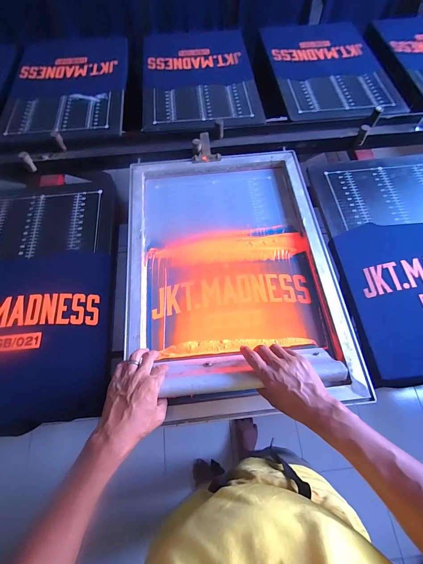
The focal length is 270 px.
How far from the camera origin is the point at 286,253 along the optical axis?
25.59 inches

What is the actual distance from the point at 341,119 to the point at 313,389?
837 millimetres

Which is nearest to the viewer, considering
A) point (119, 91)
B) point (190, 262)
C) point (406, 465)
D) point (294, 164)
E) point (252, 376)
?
point (406, 465)

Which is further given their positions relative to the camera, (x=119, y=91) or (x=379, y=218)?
(x=119, y=91)

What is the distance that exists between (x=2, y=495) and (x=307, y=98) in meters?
2.004

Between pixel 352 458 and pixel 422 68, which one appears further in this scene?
pixel 422 68

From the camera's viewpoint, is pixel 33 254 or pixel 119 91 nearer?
pixel 33 254

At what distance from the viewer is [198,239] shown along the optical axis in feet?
2.201

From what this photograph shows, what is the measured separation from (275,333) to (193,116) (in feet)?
2.413

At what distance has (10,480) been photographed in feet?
3.966

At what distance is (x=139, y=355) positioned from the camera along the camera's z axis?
44.6cm

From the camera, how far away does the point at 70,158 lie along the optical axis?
2.550ft

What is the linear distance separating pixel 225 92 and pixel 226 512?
3.574 feet

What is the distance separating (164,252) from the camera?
66.2 centimetres

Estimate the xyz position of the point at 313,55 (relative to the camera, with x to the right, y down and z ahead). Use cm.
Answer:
(37.6, -83.4, 98.6)

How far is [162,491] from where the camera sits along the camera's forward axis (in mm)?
1116

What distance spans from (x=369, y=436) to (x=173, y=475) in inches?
42.24

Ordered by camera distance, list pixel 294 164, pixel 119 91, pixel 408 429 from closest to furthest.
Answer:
1. pixel 294 164
2. pixel 119 91
3. pixel 408 429

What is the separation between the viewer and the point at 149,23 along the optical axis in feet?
4.537

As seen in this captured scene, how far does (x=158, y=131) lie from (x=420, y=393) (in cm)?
156.4

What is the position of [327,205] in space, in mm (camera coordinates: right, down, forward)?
(312, -207, 720)

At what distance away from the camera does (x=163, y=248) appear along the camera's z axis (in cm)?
66.6

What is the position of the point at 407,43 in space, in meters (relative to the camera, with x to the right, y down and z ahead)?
(0.721, -0.877, 0.989)
